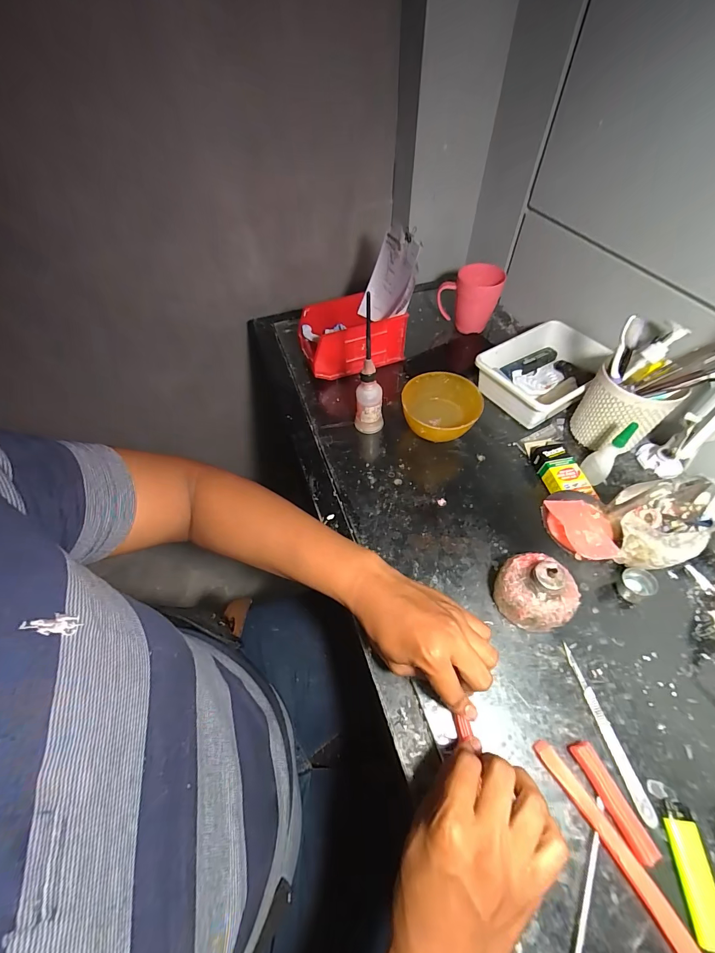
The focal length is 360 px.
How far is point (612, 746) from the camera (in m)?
0.329
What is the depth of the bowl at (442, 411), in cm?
52.2
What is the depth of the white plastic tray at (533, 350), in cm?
57.0
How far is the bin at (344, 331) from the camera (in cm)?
62.2
